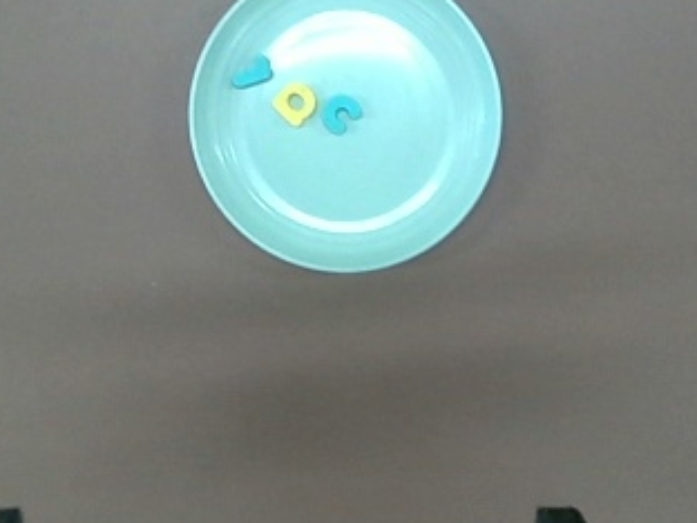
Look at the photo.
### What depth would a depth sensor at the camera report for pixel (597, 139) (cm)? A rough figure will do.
57

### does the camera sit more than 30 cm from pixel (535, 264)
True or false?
True

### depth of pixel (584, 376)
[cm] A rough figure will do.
60

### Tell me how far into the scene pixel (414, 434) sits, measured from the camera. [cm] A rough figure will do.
61

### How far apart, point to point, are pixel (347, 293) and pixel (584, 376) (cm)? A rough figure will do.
17

